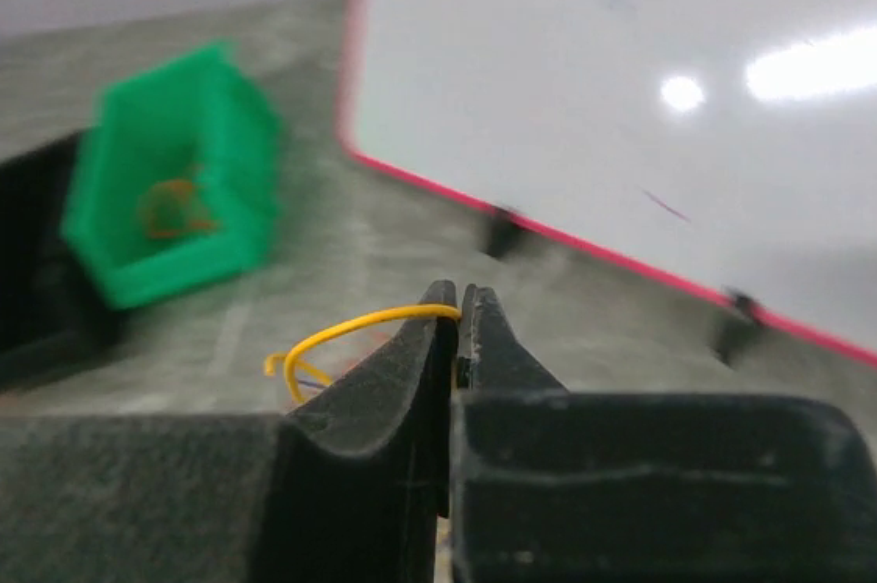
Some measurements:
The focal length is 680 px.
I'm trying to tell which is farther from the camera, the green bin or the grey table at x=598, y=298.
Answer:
The green bin
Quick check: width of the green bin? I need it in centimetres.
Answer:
Roughly 18 cm
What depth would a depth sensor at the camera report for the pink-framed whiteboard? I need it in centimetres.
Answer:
Roughly 32 cm
